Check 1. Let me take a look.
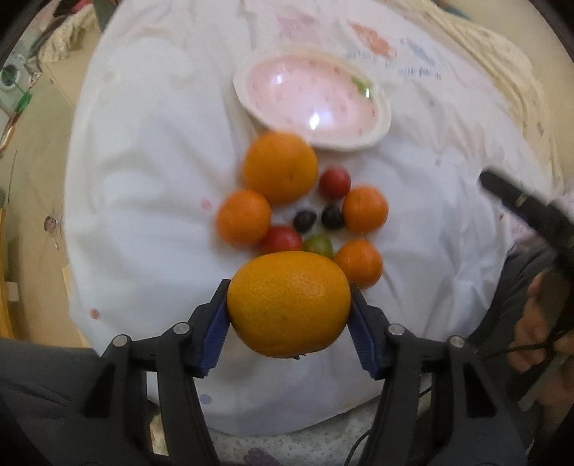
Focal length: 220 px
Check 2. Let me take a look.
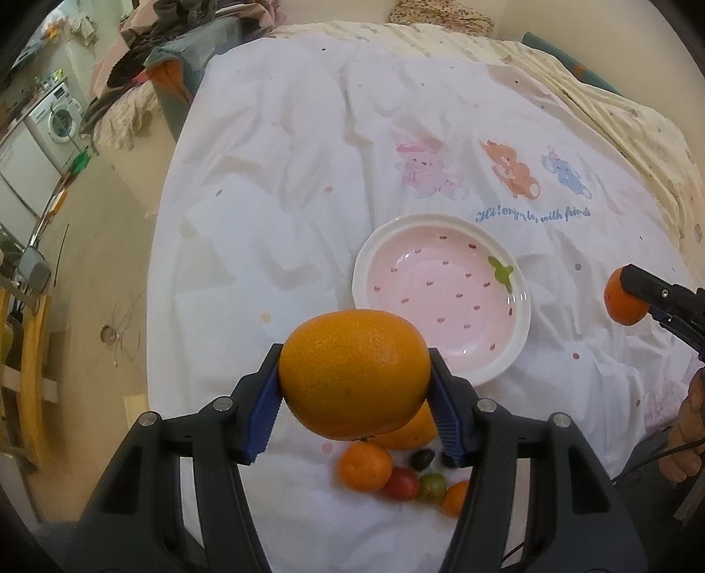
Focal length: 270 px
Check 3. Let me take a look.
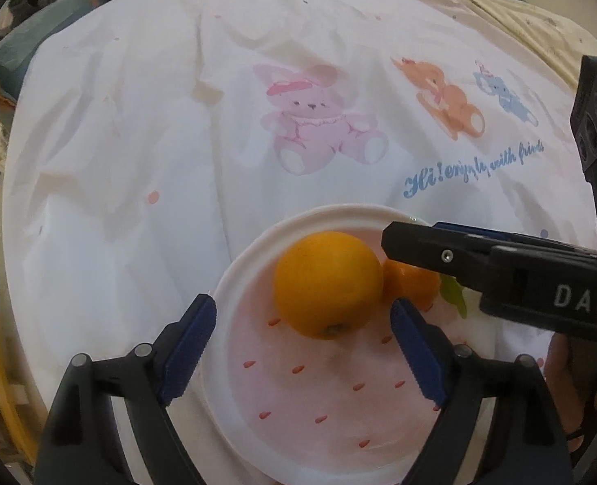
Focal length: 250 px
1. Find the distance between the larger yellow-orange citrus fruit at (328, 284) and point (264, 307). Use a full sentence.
The segment joining the larger yellow-orange citrus fruit at (328, 284) and point (264, 307) has a length of 2.2 inches.
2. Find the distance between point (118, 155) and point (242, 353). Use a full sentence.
Point (118, 155) and point (242, 353) are 7.8 inches apart.
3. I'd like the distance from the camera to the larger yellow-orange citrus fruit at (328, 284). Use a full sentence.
The range from the camera to the larger yellow-orange citrus fruit at (328, 284) is 4.7 inches.
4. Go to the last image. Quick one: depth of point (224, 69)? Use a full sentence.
From where the picture was taken, point (224, 69) is about 8.4 inches away.
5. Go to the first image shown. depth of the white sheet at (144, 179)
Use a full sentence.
The z-distance from the camera to the white sheet at (144, 179) is 6.6 inches.
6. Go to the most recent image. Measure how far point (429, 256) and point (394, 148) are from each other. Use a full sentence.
The actual distance between point (429, 256) and point (394, 148) is close to 5.5 inches.
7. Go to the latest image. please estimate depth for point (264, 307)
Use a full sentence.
The range from the camera to point (264, 307) is 6.2 inches.
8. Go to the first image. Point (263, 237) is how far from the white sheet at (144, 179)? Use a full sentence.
A straight line from the white sheet at (144, 179) to point (263, 237) would be 4.9 inches long.
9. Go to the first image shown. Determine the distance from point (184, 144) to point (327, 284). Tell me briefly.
Straight-line distance, point (184, 144) to point (327, 284): 7.2 inches.
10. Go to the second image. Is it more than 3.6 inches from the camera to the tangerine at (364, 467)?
yes
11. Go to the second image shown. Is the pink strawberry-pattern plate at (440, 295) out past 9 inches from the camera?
yes
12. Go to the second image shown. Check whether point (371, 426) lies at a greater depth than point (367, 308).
no
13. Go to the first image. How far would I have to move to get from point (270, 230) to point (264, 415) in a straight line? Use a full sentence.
Taking depth into account, point (270, 230) and point (264, 415) are 6.9 inches apart.
